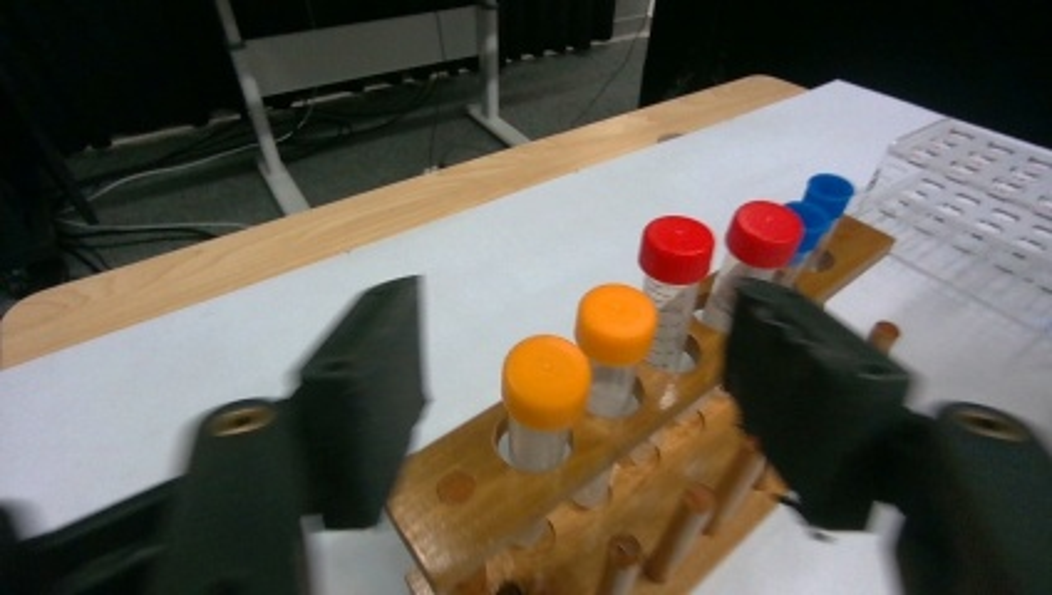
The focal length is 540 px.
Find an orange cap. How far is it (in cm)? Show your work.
Location: (547, 380)
Opposite edges: (545, 335), (545, 430)
Size in pixels = 430 − 335 = 95 px
Actual size ≈ 2.3 cm
Distance from the camera = focal length × actual size / size in pixels = 540 × 2.3 / 95 = 13.1 cm
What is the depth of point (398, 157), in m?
1.75
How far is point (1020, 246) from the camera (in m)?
0.31
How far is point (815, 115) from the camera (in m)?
0.55
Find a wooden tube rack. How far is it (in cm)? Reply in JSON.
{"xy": [465, 502], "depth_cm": 14.3}
